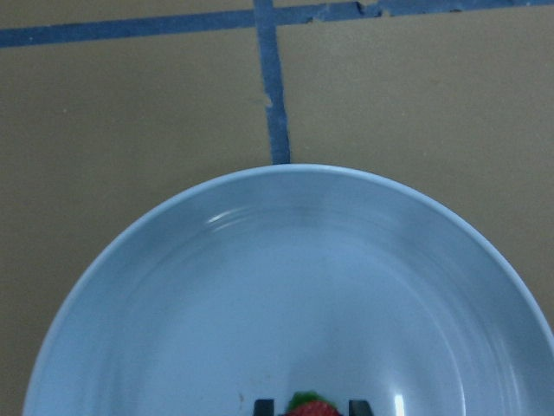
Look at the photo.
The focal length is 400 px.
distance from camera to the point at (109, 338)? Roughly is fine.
Measured from the camera, the point at (109, 338) is 0.18 m away.
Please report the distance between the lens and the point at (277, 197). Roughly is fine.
The point at (277, 197) lies at roughly 0.18 m from the camera.
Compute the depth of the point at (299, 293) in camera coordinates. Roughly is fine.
The scene depth at the point at (299, 293) is 0.19 m.
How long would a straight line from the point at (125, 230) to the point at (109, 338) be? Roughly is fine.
The Euclidean distance from the point at (125, 230) to the point at (109, 338) measures 0.05 m.
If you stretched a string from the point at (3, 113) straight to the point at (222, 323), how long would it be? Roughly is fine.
Measured in 3D, the distance from the point at (3, 113) to the point at (222, 323) is 0.15 m.
